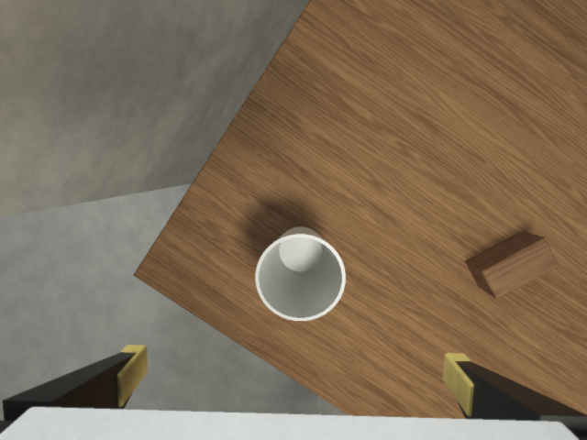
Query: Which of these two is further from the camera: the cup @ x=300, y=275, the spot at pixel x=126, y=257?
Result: The spot at pixel x=126, y=257
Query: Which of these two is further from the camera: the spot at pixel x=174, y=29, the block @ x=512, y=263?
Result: The spot at pixel x=174, y=29
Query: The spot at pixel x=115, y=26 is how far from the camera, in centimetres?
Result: Approx. 39.8cm
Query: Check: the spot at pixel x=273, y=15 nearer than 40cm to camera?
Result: No
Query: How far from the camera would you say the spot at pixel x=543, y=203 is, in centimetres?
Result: Approx. 44.0cm
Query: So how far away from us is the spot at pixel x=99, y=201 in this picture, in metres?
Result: Approx. 1.206m
